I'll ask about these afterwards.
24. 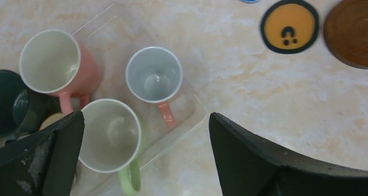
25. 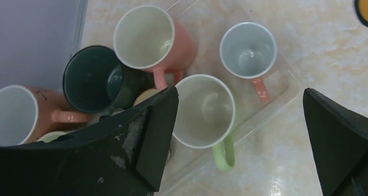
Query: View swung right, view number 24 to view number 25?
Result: no
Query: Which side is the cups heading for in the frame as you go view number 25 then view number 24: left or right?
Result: left
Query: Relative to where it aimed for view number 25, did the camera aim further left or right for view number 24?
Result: right
